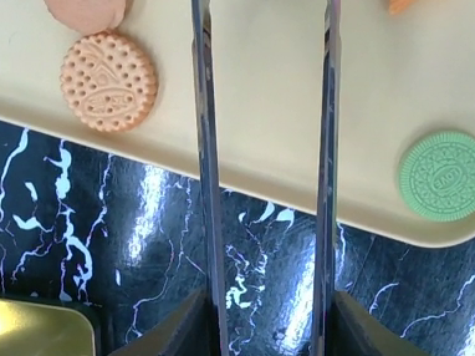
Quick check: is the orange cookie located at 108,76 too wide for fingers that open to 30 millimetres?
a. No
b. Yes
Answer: b. Yes
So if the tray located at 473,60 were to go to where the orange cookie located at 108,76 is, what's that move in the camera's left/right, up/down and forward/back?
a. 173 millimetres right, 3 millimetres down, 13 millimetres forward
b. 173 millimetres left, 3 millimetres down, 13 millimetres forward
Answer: b. 173 millimetres left, 3 millimetres down, 13 millimetres forward
